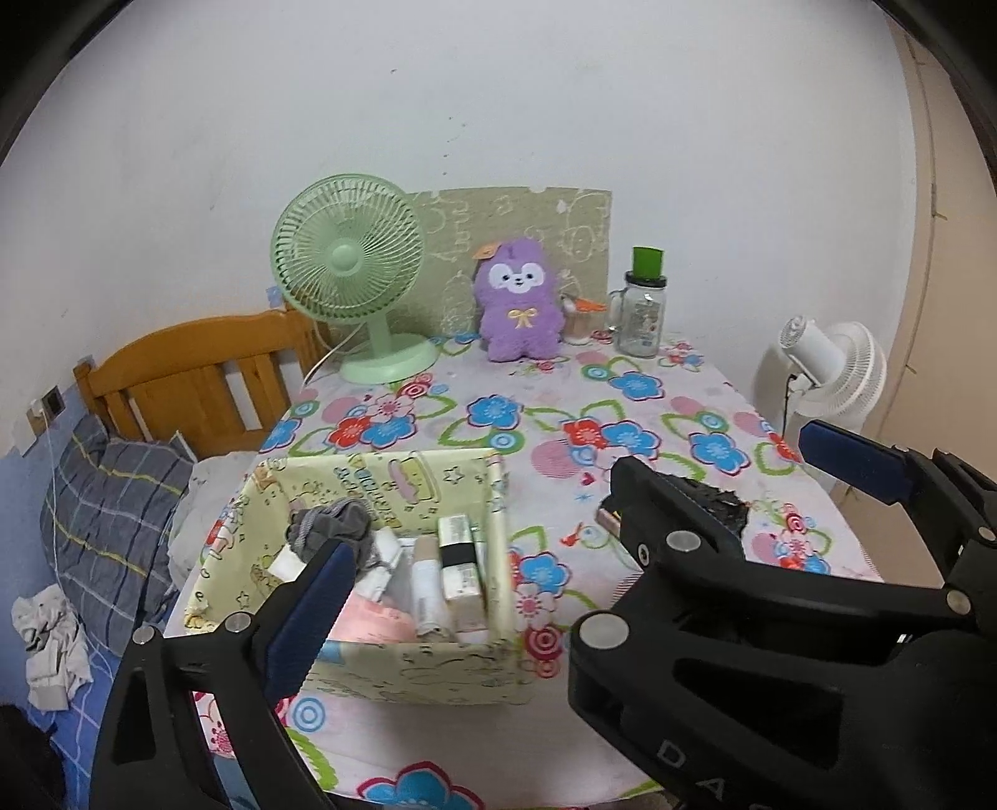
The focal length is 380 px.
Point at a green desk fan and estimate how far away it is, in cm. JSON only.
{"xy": [348, 240], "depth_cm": 40.9}
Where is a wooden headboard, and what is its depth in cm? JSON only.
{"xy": [205, 417], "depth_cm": 75.3}
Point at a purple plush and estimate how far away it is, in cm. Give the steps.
Position in the image: (514, 285)
Edge pixels: (481, 305), (556, 295)
Size in the image = sqrt((556 - 481)**2 + (305 - 295)**2) = 76 px
Real size ~ 12.6 cm
Depth = focal length * real size / size in the image = 380 * 12.6 / 76 = 63.0 cm
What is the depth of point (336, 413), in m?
0.513
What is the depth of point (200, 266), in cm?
57.2
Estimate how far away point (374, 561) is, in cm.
24.4
